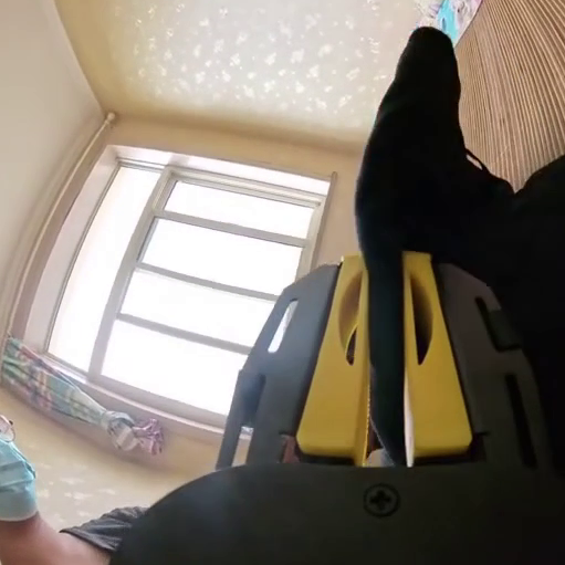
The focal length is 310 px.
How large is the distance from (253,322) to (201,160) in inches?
54.53

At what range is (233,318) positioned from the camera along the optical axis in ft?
7.40

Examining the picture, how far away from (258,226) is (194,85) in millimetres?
1210

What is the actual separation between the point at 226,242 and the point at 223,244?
0.02 metres

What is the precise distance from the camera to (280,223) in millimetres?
2468

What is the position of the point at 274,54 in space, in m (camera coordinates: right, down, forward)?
(-0.142, -1.410, 1.658)

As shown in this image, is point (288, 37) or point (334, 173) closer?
point (288, 37)

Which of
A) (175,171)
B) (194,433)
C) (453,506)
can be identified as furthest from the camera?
(175,171)

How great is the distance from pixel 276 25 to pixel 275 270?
1.64 m

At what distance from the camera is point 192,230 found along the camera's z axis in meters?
2.51

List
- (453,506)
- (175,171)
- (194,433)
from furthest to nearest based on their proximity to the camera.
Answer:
1. (175,171)
2. (194,433)
3. (453,506)

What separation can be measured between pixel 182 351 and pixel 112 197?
1.59 m

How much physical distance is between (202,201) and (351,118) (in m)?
1.38

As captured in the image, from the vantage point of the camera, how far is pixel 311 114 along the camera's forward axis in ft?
6.82

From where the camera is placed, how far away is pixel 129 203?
8.702 feet

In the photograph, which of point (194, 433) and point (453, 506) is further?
point (194, 433)

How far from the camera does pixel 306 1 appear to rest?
1253 millimetres

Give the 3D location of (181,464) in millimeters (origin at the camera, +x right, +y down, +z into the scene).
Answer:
(-706, 1138, 1803)

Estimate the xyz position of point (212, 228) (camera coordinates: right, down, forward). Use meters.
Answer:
(-0.571, -0.421, 2.491)

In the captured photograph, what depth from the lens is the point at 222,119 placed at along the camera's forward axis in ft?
7.77

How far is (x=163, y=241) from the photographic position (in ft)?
8.23

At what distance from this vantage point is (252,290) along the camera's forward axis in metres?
2.29

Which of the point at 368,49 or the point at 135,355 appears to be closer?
the point at 368,49
